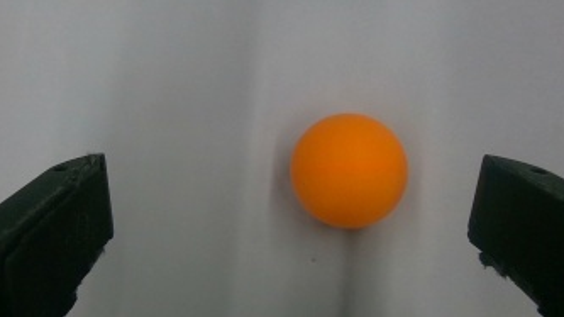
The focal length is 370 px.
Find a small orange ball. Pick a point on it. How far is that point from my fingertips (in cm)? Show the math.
Where the fingertips would meet: pixel (288, 167), depth ≈ 11.4 cm
Small orange ball: pixel (349, 170), depth ≈ 11.7 cm
Ahead = object depth - fingertip depth = 11.7 - 11.4 = 0.3 cm
Right of the fingertips ≈ 2.0 cm
Down from the fingertips ≈ 0.1 cm
Straight-line distance = sqrt(ahead^2 + right^2 + down^2) = sqrt(0.3^2 + 2.0^2 + 0.1^2) = 2.0 cm
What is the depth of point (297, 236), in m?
0.151
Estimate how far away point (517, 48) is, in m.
0.147
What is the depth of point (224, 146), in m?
0.163
